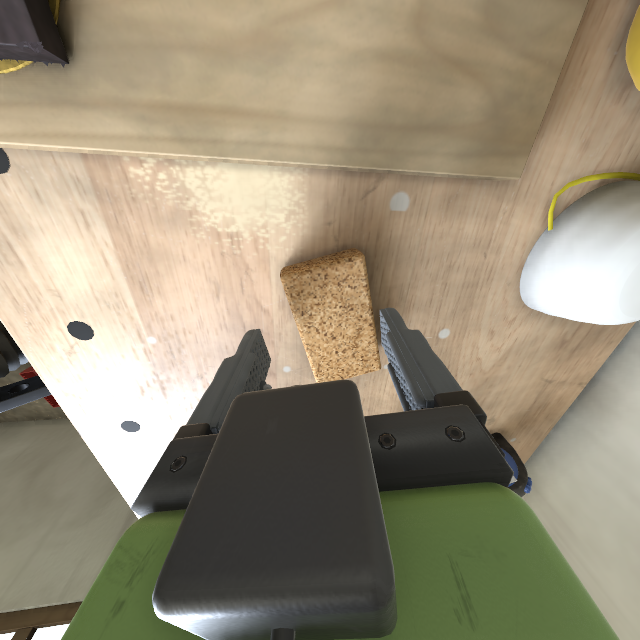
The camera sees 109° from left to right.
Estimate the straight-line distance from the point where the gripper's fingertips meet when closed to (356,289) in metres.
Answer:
0.044

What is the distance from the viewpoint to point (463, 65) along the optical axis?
126mm

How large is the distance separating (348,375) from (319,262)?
10.5 cm

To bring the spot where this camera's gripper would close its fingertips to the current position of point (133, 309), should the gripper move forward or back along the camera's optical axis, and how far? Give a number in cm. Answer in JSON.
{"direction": "forward", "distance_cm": 2.9}

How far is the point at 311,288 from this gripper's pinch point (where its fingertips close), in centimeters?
3.5

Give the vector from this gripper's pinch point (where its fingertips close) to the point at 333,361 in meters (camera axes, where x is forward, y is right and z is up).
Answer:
(0.041, 0.010, -0.025)

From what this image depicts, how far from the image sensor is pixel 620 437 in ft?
0.909

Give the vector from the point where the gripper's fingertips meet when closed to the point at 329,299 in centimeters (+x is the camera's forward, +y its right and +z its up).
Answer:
(1.3, 0.6, 2.6)

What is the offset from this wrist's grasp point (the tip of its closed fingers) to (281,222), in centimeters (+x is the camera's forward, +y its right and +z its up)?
(1.1, -3.0, 8.3)

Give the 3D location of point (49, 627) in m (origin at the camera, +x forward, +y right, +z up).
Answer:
(0.726, -0.862, -0.979)

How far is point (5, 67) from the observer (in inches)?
4.20

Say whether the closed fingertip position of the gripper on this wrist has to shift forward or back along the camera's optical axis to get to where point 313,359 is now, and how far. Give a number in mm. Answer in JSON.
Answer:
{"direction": "forward", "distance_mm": 37}

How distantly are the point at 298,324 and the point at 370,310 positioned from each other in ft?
0.189

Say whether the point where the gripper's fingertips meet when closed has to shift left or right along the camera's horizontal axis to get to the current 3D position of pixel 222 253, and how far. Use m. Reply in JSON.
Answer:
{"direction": "left", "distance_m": 0.076}

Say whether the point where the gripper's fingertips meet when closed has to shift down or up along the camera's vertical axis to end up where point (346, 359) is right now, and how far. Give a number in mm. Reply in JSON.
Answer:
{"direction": "down", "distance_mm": 23}

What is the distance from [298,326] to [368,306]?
5.7 cm

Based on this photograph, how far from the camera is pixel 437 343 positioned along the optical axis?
0.240 m

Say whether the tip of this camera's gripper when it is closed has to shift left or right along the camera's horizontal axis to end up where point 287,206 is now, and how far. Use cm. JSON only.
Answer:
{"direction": "left", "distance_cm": 2.5}

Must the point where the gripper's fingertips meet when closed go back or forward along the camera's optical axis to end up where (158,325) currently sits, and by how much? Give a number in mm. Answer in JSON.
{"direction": "forward", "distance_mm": 38}

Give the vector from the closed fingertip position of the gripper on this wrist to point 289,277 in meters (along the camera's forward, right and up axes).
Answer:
(0.002, -0.023, 0.041)
